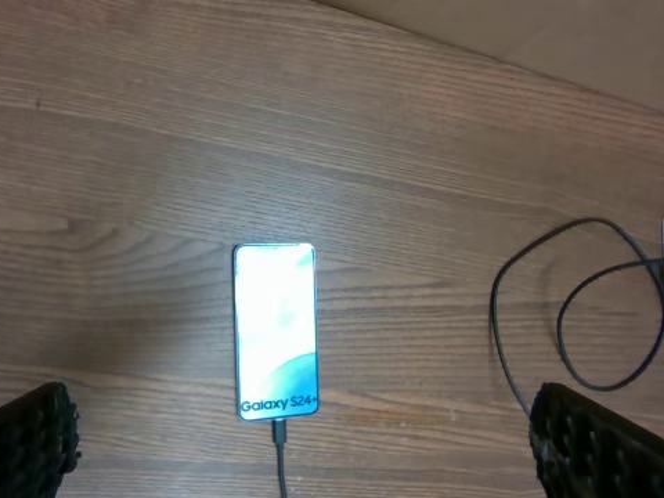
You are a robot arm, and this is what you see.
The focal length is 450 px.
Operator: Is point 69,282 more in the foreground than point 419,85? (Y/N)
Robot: Y.
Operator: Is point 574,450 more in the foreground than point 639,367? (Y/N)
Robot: Y.
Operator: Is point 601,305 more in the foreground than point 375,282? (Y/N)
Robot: N.
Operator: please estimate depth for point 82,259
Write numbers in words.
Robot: Thirty-six centimetres.
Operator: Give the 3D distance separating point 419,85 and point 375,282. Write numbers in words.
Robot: Twenty-one centimetres.
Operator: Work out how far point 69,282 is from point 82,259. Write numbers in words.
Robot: Two centimetres.
